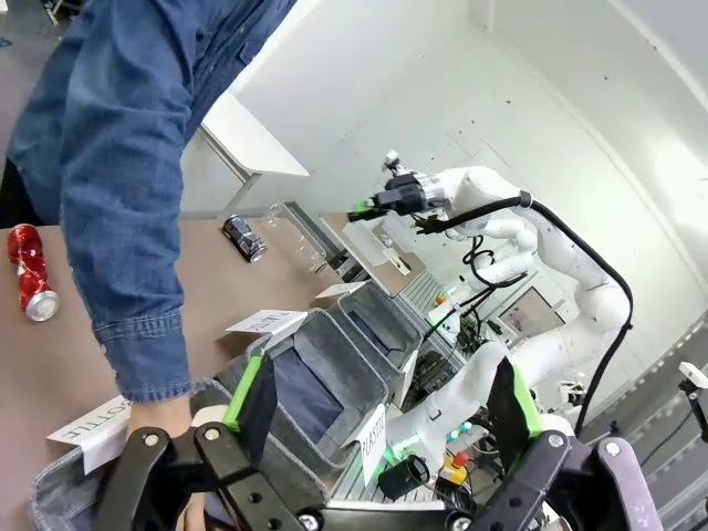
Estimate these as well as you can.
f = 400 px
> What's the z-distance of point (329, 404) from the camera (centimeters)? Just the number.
76.8
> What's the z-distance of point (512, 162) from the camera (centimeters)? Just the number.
263.8
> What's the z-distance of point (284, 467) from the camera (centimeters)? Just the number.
44.4
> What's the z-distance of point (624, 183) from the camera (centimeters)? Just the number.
244.4
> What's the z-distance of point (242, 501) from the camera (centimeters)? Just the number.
7.5
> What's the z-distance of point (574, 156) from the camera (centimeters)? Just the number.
251.5
